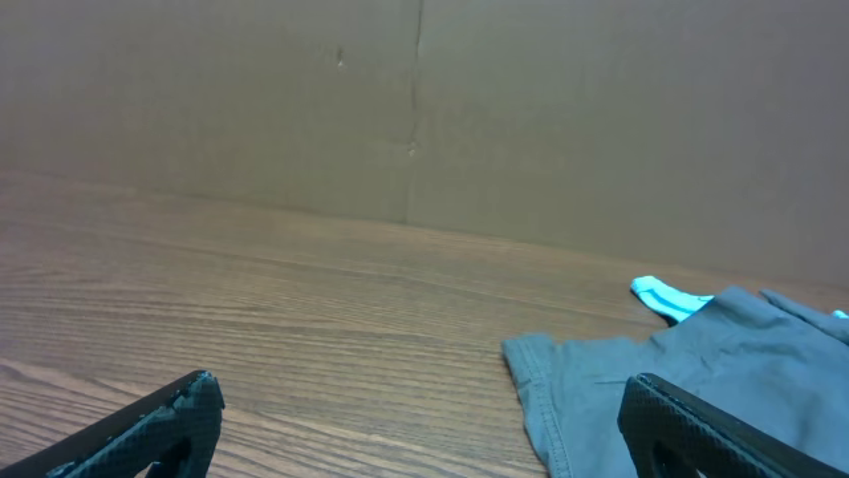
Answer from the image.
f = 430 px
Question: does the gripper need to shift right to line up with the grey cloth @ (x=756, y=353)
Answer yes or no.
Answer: Yes.

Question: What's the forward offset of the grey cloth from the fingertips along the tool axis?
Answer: 8.8 in.

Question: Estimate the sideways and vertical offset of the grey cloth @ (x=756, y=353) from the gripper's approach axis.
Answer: Right: 11.4 in, down: 6.8 in.

